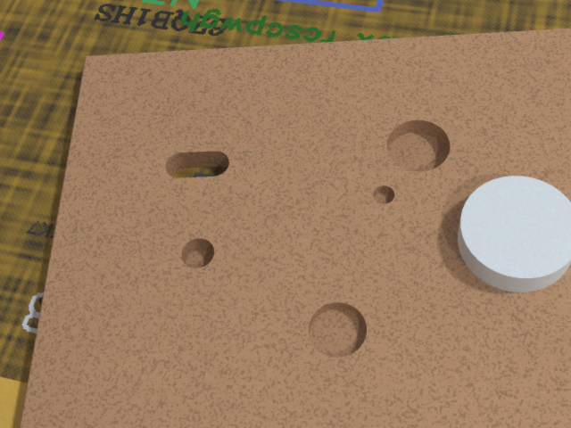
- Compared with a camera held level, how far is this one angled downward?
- approx. 60°
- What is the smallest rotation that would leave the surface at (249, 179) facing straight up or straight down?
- approx. 0°
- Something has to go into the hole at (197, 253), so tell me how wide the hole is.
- approx. 1 cm
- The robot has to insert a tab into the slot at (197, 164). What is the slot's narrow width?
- approx. 1 cm
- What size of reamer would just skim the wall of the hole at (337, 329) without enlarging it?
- approx. 2 cm
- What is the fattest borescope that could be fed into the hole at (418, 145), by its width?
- approx. 2 cm
